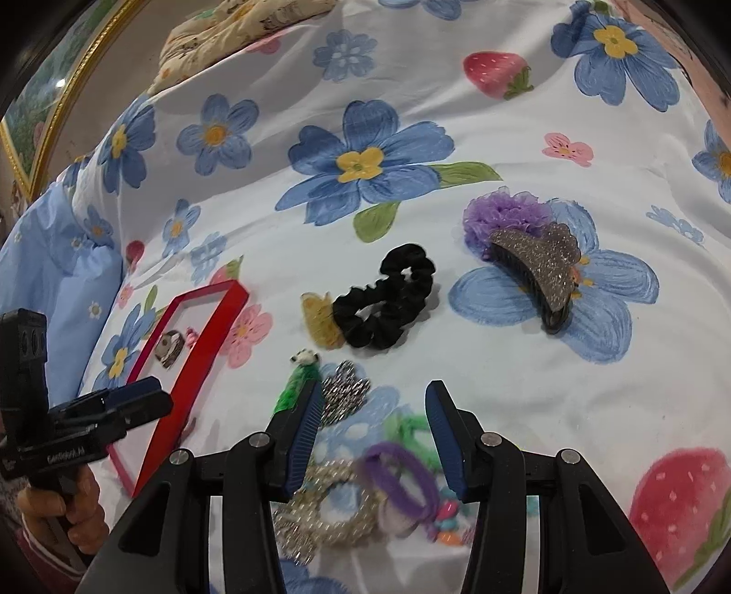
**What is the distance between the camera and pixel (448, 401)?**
0.099 m

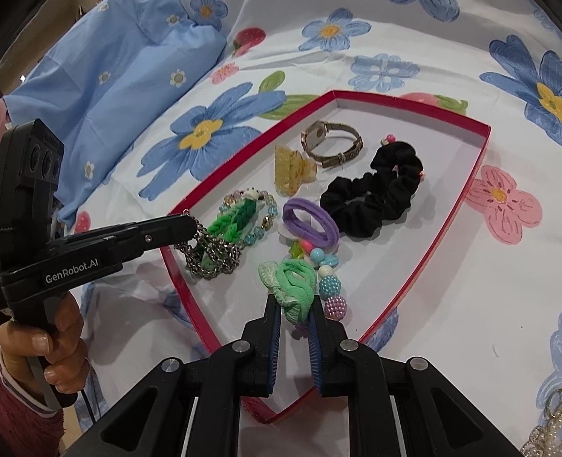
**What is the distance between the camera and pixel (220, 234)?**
0.195 m

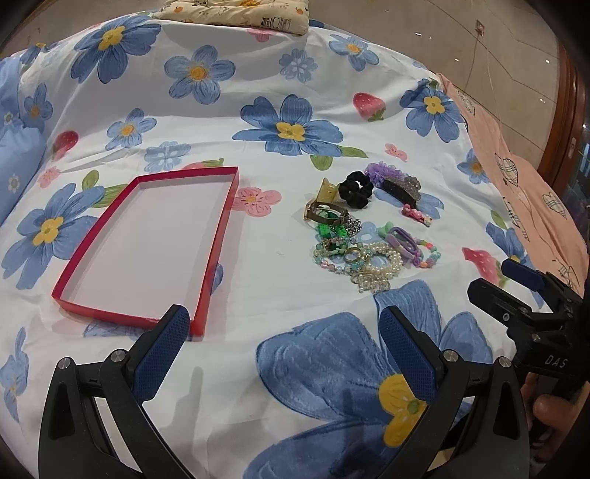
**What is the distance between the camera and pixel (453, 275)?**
0.242 m

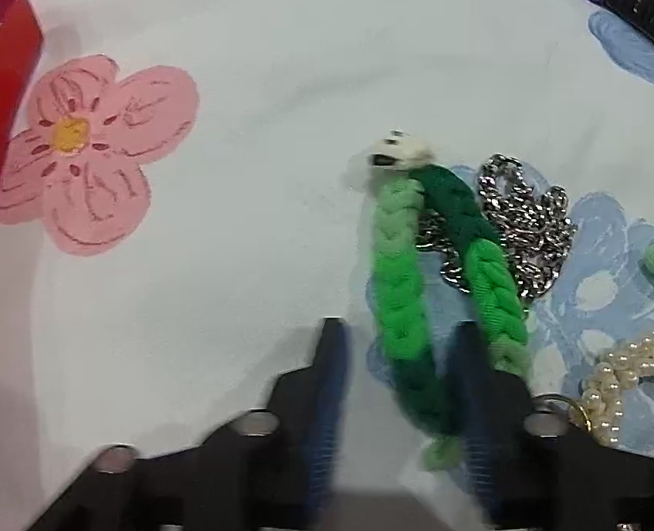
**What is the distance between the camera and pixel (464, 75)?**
0.158 m

